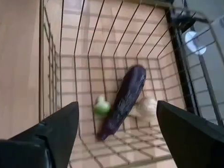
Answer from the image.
Question: How much does the dark purple eggplant at column 125, row 100 measure along its longest side? Measure in metres. Answer in JSON.
Answer: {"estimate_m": 0.146}

Question: Would you mind estimating how wide the dark purple eggplant at column 125, row 100 is? Measure in metres. Answer in JSON.
Answer: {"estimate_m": 0.033}

Question: What depth does the camera see the dark purple eggplant at column 125, row 100 at? Measure in metres. Answer in JSON.
Answer: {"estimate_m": 0.267}

